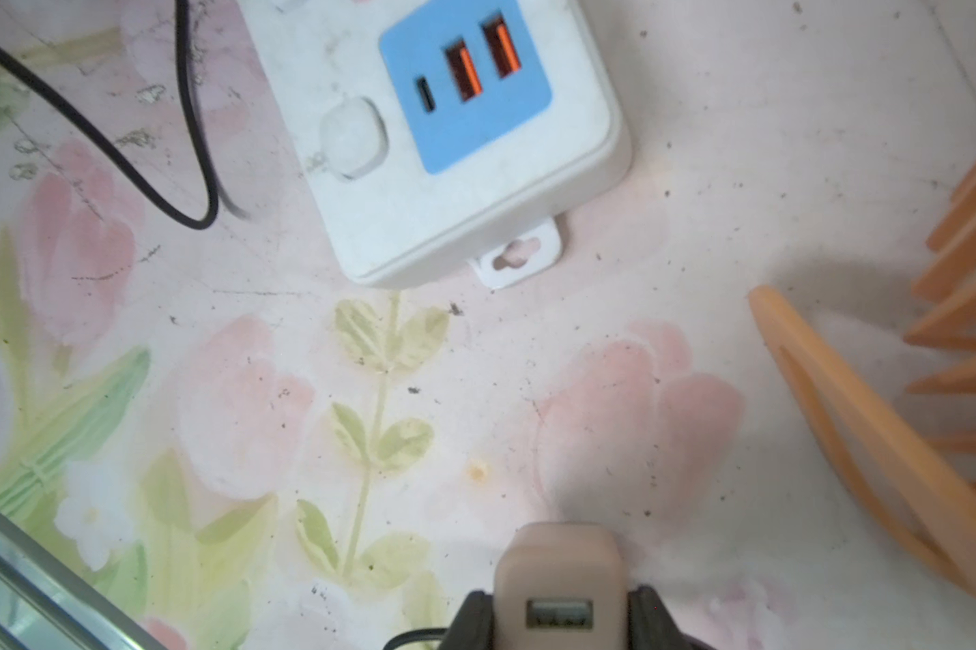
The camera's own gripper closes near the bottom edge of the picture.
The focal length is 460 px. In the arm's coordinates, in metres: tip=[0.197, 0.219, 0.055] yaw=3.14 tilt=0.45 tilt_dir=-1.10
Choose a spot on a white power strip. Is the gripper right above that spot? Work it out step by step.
White power strip: at (441, 85)
Going straight down, the gripper lands at: (558, 617)
Error right in the picture ≈ -0.031 m
Error up in the picture ≈ 0.109 m
Picture right, in the arm's axes = (cos(yaw), sin(yaw)) = (cos(3.14), sin(3.14)) = (-1.000, 0.002)
Picture up, in the arm's axes = (-sin(yaw), cos(yaw)) = (-0.002, -1.000)
Move = error right × picture right + error up × picture up = -0.031 × (-1.000, 0.002) + 0.109 × (-0.002, -1.000) = (0.031, -0.109) m
Goal = tip + move = (0.197, 0.219) + (0.031, -0.109) = (0.228, 0.110) m
Distance to move = √(0.031² + (-0.109)²) = 0.113 m
Lined up (within 0.02 m)? 0.113 ≥ 0.02, so no
